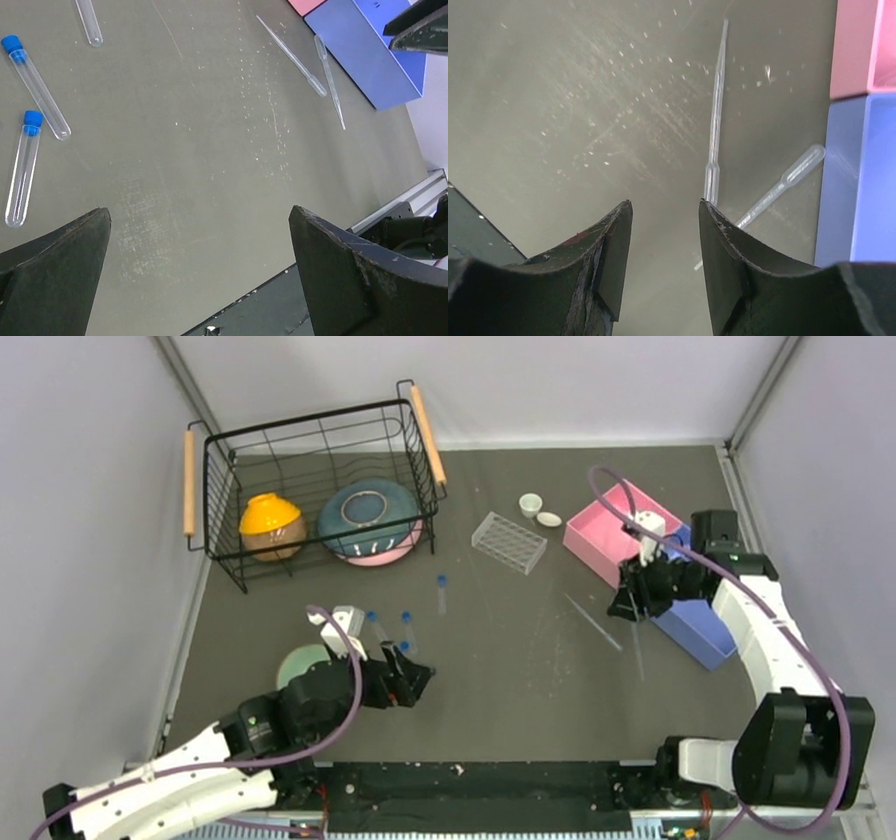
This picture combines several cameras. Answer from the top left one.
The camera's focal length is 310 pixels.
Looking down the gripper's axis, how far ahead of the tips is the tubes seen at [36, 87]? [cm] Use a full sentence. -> Along where the gripper points, the separation between its tips and the tubes seen at [36, 87] is 13.2 cm.
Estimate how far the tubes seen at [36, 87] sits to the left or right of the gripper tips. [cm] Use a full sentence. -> The off-center distance of the tubes seen at [36, 87] from the gripper centerline is 13.1 cm to the left.
